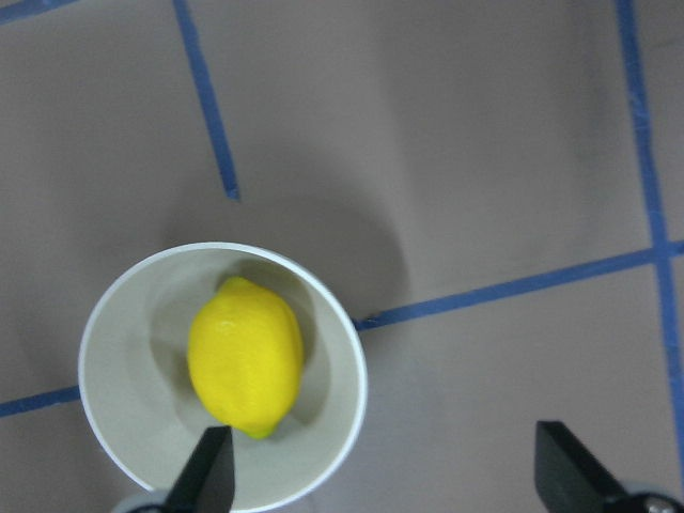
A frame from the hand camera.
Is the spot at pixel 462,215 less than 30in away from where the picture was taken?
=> yes
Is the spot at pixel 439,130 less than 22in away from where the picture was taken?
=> yes
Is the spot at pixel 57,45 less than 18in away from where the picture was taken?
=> yes
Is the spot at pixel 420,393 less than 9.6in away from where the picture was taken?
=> no
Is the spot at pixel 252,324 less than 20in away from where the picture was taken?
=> yes
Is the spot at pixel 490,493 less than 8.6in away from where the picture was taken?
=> no
